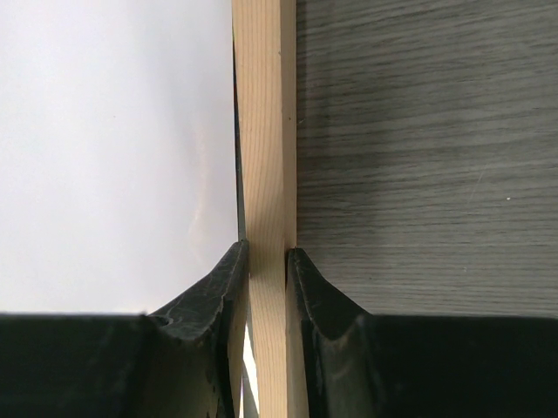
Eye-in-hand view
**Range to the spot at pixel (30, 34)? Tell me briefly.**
In this image, the depth of the spot at pixel (30, 34) is roughly 6.1 in.

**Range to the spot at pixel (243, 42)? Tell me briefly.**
In this image, the depth of the spot at pixel (243, 42) is roughly 4.6 in.

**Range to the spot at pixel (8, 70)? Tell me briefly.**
In this image, the depth of the spot at pixel (8, 70) is roughly 6.5 in.

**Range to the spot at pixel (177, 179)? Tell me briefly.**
In this image, the depth of the spot at pixel (177, 179) is roughly 6.5 in.

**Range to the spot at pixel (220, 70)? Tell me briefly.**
In this image, the depth of the spot at pixel (220, 70) is roughly 5.5 in.

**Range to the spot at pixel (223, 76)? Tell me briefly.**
In this image, the depth of the spot at pixel (223, 76) is roughly 5.6 in.

